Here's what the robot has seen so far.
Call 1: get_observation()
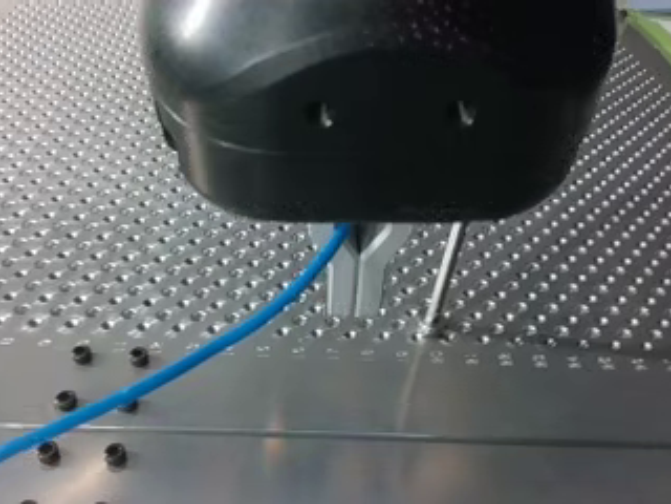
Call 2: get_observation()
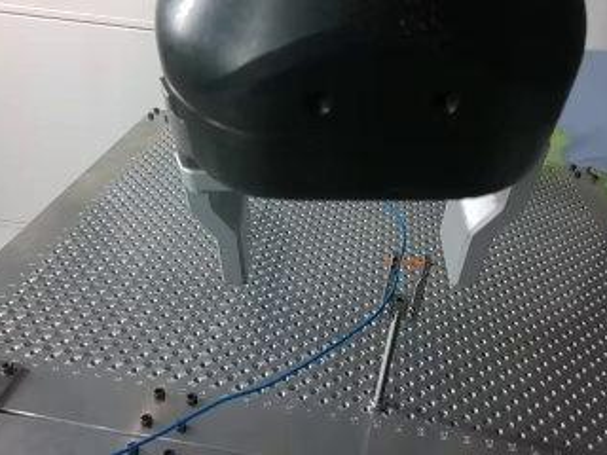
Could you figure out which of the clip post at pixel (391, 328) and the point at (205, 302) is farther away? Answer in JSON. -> {"answer": "point at (205, 302)"}
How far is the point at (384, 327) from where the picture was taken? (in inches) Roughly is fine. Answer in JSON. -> {"answer_in": 25}
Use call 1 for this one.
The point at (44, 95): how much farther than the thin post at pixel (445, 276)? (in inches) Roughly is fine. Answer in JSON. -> {"answer_in": 8}
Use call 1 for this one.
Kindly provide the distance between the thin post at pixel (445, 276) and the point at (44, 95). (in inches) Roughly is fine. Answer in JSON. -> {"answer_in": 16}
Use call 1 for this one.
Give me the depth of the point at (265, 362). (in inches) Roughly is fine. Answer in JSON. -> {"answer_in": 14}
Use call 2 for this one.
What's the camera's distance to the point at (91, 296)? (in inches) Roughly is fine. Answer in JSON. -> {"answer_in": 25}
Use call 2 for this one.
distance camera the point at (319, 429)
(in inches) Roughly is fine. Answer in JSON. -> {"answer_in": 20}
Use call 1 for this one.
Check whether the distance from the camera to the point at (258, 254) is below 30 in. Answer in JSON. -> {"answer": true}
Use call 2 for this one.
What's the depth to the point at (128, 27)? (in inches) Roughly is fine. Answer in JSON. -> {"answer_in": 60}
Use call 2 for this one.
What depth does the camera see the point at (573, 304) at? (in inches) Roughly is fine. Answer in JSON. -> {"answer_in": 27}
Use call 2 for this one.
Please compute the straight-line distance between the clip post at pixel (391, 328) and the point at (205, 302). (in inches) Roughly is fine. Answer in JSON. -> {"answer_in": 9}
